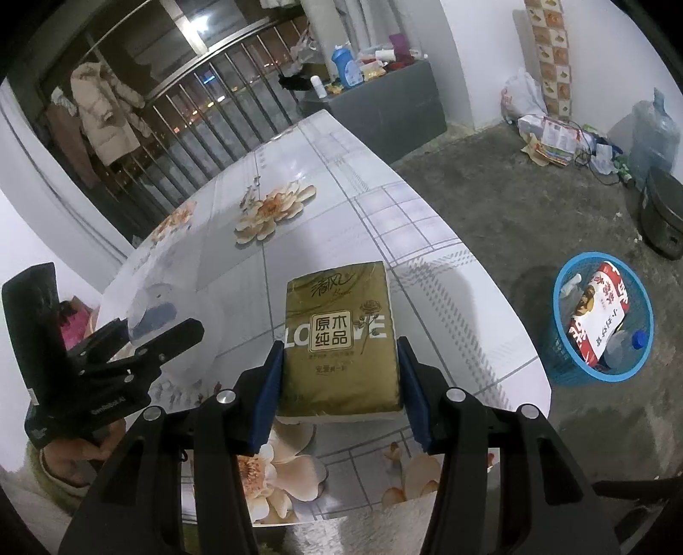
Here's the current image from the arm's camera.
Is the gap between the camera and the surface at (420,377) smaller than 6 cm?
No
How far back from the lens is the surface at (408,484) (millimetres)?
It's about 101 mm away.
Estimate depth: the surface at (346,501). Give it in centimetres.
I'd estimate 10.6 cm.
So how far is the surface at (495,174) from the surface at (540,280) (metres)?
I'd say 0.499 m.
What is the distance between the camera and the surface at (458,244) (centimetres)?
Around 18.0 cm.
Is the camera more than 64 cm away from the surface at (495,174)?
Yes
